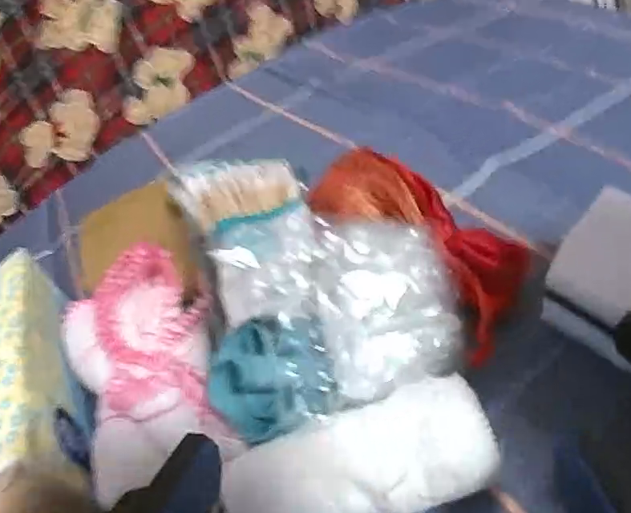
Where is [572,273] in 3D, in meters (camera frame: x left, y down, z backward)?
(-0.078, 0.004, -0.135)

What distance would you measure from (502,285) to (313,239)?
0.223 ft

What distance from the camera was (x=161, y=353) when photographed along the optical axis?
0.494ft

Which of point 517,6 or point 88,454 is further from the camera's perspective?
point 517,6

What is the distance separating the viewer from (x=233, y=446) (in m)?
0.127

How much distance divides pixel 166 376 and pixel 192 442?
0.048 m

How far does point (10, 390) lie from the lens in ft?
0.481

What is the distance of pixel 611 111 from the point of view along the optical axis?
255mm

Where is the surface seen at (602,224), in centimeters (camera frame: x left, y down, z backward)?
(-9.5, -1.3, -14.4)

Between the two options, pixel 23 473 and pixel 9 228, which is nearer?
pixel 23 473

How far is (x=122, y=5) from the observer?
1.178 ft

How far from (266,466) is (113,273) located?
0.329 feet

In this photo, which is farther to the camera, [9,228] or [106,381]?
[9,228]

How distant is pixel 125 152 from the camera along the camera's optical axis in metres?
0.395

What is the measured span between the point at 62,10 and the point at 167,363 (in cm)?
34.0

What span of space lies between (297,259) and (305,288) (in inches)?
0.54

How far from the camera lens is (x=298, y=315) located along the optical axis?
14.5 cm

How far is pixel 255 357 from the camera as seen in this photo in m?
0.131

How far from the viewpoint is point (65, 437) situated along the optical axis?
16.1cm

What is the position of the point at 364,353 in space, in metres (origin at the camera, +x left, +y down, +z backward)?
(-0.013, 0.027, -0.132)

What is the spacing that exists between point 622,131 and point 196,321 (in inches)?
9.74

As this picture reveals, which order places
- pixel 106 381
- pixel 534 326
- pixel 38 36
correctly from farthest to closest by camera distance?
pixel 38 36 > pixel 534 326 > pixel 106 381

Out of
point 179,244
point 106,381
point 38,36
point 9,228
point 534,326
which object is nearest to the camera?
point 106,381
